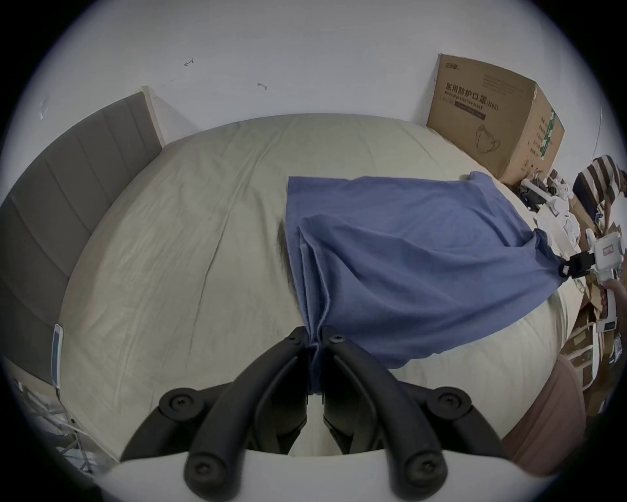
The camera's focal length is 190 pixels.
I'm trying to tell which is farther from the camera, point (325, 150) or point (405, 217).
point (325, 150)
Between point (405, 217) and point (168, 270), how far is it?
367 mm
What depth does the camera see point (241, 184) at?
339 mm
Are the camera and point (389, 317) separated by more than 230 mm?
nope
How far away does point (168, 270) sit from the point where this was shot?
220 mm
distance camera point (460, 336)
152 mm
